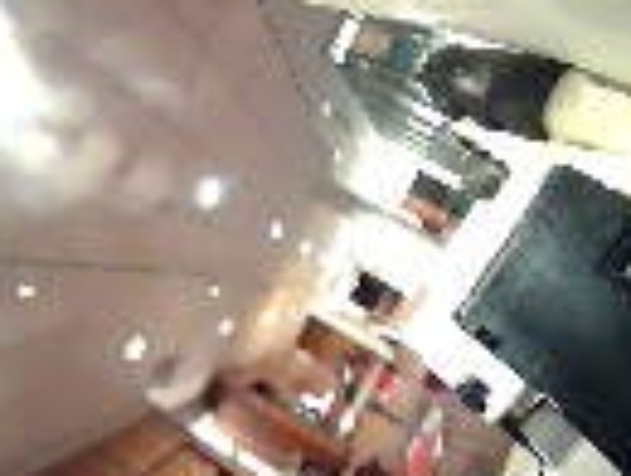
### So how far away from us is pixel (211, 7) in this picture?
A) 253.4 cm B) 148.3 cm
A

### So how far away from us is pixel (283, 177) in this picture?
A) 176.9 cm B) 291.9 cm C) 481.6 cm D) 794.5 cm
C

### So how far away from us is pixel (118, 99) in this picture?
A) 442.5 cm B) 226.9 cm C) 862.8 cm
B

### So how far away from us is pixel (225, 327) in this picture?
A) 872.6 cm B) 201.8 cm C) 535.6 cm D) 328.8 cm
C

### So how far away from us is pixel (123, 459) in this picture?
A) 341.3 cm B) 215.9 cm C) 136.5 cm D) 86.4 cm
A

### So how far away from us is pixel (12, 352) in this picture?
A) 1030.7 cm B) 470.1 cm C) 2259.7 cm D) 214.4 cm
D

